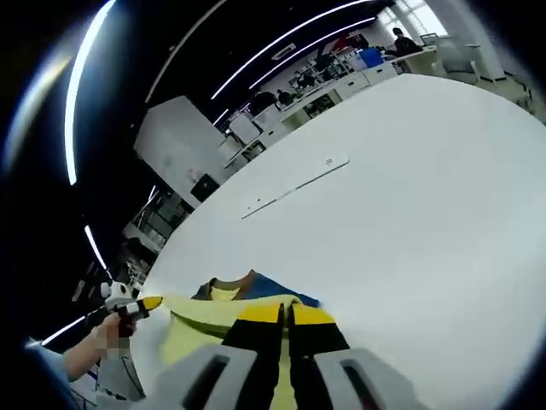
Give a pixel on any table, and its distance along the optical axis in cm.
(426, 196), 14.4 centimeters

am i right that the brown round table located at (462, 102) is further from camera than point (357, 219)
I'd need a view that shows the brown round table, and this one doesn't.

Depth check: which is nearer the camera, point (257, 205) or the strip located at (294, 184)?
For point (257, 205) versus the strip located at (294, 184), closer to the camera is the strip located at (294, 184).

